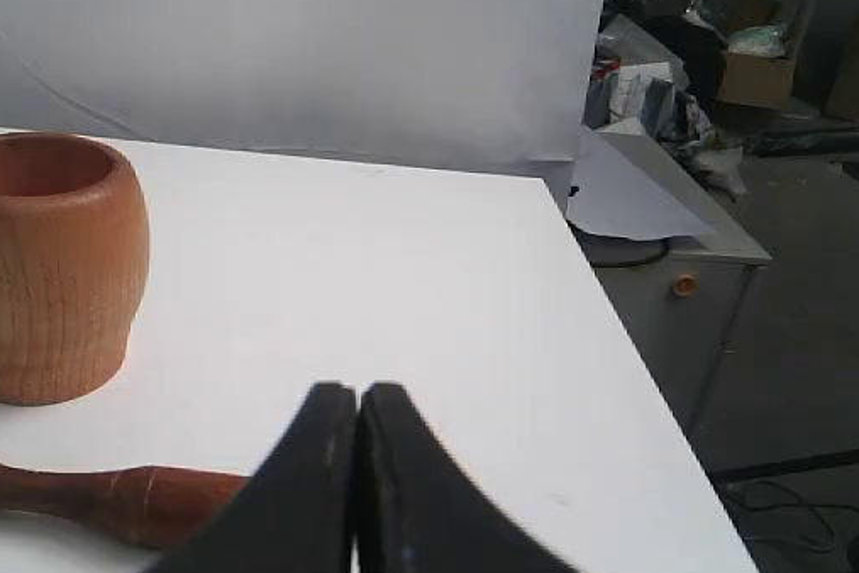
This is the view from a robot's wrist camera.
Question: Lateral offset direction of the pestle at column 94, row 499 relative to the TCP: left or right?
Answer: Going by the photo, left.

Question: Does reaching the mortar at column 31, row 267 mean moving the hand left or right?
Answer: I'm going with left.

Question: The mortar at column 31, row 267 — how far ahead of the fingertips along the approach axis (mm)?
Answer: Roughly 239 mm ahead of the tips.

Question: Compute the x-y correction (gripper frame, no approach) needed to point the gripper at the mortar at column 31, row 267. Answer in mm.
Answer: Aligning the claw with the mortar at column 31, row 267 in the gripper frame takes 135 mm to the left and 59 mm down.

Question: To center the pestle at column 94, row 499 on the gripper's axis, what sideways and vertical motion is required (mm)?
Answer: The gripper should go 99 mm to the left and 132 mm down.

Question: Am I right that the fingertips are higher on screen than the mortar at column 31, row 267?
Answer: No.

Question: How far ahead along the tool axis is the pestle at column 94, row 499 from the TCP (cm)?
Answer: Roughly 17.6 cm ahead of the tips.

